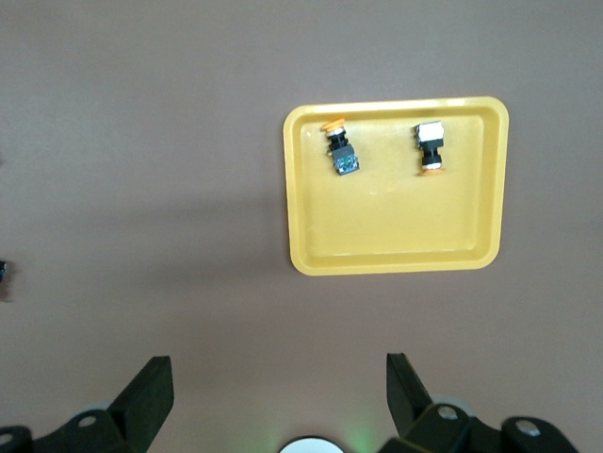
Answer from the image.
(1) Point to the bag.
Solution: No bag in view, so I can't say.
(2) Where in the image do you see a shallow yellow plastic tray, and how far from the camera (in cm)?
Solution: (396,259), 60 cm
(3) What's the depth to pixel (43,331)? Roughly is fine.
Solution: 65 cm
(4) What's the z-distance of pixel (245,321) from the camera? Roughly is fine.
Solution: 64 cm
